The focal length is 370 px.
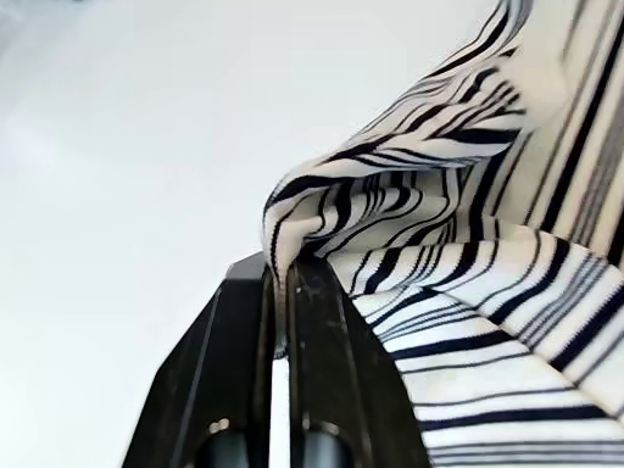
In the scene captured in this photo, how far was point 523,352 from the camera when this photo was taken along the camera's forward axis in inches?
4.33

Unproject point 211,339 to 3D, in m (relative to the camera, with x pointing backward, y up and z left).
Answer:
(-0.063, -0.018, 0.018)

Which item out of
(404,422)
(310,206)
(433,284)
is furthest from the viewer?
(433,284)

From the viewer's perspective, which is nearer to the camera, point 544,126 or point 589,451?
point 589,451

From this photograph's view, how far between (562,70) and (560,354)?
0.108 meters

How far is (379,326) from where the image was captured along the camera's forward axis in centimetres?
12.3

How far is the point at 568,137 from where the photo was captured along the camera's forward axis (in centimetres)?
13.5

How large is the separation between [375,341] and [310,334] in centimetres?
1.1

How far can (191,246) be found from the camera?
199 mm

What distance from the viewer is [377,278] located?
12.4 cm

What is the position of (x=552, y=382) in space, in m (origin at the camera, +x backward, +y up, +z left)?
(-0.104, -0.041, -0.066)

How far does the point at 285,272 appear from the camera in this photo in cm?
8.3

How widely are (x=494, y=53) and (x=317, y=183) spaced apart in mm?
114

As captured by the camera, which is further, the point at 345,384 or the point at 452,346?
the point at 452,346

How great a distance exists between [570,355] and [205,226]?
167 millimetres

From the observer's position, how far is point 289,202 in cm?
9.2

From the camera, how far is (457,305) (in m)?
0.121

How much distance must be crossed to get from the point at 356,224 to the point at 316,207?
0.067 ft

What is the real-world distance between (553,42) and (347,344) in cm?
16.1

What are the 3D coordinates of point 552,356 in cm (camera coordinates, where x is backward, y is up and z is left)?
(-10.7, -3.5, -6.8)

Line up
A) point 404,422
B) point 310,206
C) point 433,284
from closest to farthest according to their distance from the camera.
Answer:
point 404,422
point 310,206
point 433,284

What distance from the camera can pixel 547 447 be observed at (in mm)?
99

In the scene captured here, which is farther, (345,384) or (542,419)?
(542,419)
